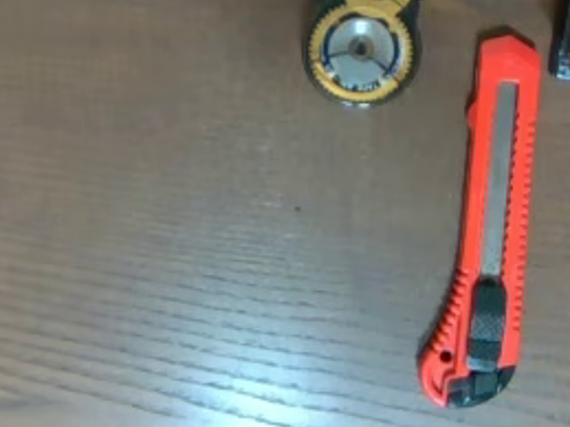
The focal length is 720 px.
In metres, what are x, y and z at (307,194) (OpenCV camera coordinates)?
(0.009, -0.008, 0.298)

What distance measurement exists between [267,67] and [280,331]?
0.362ft

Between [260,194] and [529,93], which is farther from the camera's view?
[260,194]

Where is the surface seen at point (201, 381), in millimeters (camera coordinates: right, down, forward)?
(-35, 71, 307)

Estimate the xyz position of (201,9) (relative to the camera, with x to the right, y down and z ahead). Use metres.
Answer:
(-0.035, -0.086, 0.296)

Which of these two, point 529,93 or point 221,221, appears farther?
point 221,221

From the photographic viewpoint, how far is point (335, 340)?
0.302 m

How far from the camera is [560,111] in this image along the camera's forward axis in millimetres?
288

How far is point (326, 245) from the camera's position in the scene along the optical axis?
299 millimetres

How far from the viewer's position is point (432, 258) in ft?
0.972

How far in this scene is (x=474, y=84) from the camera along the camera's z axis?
29.0cm

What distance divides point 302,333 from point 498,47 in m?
0.141

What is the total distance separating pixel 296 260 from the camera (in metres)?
0.301

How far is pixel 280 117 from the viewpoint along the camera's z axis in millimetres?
297

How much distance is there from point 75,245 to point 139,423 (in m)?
0.081

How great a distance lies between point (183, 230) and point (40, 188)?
0.212ft

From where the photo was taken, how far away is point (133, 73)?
30.0 centimetres

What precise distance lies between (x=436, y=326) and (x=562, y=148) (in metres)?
0.089

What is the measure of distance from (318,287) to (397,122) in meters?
0.076

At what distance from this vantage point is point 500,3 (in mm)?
287
